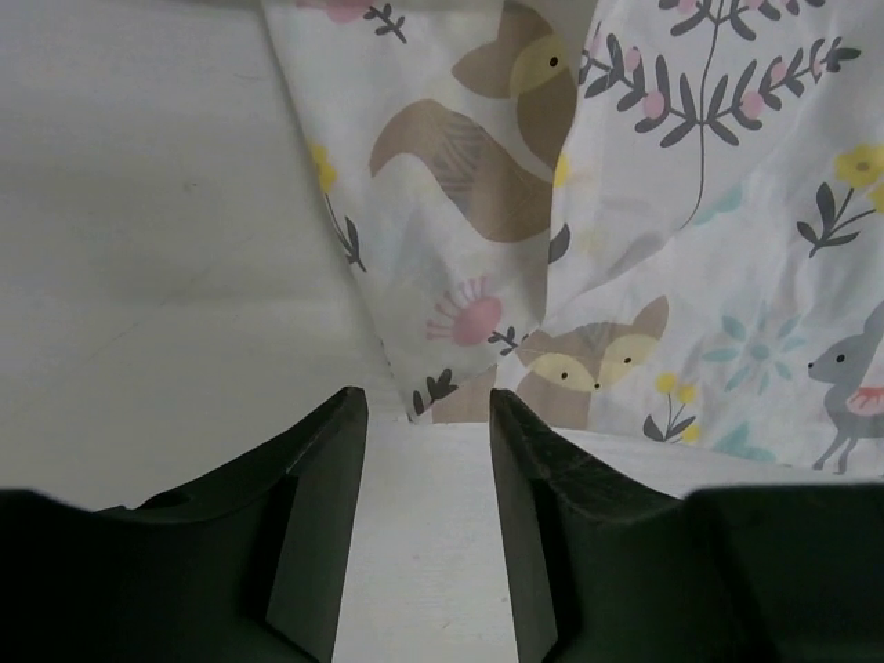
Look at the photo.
**Give me the depth of the cloth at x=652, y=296.**
Around 18.8 centimeters

**Does the end effector need a leftward or rightward shift to align with the cloth?**
Right

